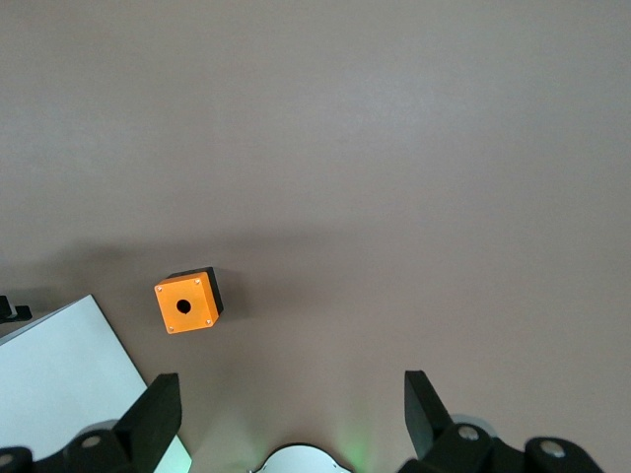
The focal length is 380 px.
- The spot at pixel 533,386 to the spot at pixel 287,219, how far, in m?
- roughly 0.509 m
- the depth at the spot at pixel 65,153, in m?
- roughly 0.585 m
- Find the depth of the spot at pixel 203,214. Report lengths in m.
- roughly 0.600 m
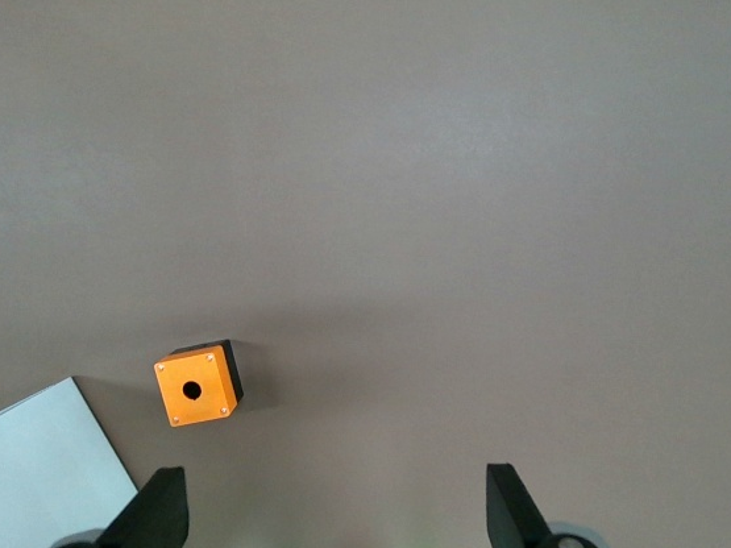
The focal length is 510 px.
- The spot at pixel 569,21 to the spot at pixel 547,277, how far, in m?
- roughly 0.290 m
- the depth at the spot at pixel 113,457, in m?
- roughly 0.649 m
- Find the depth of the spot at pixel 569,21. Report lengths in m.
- roughly 0.572 m
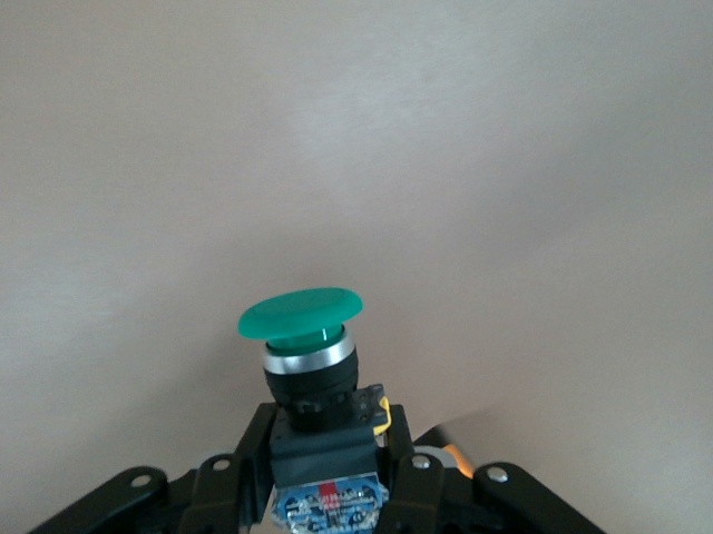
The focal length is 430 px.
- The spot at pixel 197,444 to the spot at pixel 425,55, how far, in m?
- roughly 0.356 m
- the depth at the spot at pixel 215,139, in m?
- roughly 0.312 m
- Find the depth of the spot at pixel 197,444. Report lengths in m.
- roughly 0.356 m
